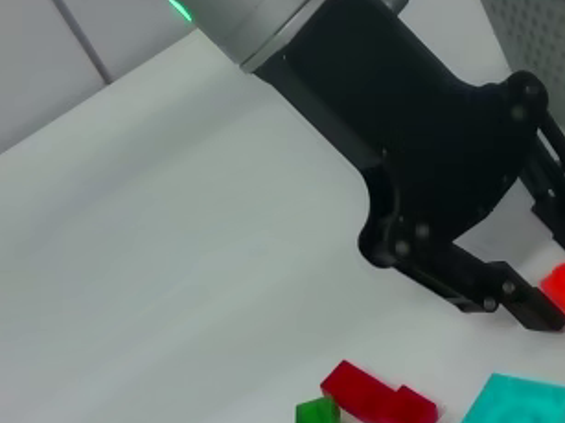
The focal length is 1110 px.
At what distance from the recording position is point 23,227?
0.711 m

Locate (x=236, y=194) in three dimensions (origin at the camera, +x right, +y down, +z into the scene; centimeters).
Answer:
(-2.6, -1.0, 62.1)

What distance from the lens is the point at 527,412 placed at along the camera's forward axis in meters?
0.396

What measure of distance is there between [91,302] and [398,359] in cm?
20.9

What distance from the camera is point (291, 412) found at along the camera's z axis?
462mm

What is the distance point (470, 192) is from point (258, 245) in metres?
0.197

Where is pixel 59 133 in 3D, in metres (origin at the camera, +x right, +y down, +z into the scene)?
(-0.161, -0.057, 0.801)

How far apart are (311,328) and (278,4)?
185mm

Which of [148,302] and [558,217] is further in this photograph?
[148,302]

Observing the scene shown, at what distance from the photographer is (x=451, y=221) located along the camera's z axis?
0.390m

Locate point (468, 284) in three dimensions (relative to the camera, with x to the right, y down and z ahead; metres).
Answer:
(0.066, 0.026, 0.404)

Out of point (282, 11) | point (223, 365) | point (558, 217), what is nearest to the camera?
point (282, 11)

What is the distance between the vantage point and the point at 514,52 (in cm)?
52.6

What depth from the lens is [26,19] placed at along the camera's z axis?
80.7cm

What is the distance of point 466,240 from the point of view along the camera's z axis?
499 millimetres

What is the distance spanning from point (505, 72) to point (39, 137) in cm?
37.0

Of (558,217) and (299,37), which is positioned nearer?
(299,37)

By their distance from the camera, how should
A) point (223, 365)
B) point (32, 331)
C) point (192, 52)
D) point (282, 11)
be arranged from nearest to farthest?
point (282, 11) → point (223, 365) → point (32, 331) → point (192, 52)

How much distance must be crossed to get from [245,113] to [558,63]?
25.4cm

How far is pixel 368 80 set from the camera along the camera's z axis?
0.373 metres

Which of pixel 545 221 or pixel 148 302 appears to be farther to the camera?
pixel 148 302

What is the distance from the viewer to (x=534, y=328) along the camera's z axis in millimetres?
430

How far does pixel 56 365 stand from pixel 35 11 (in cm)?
33.1
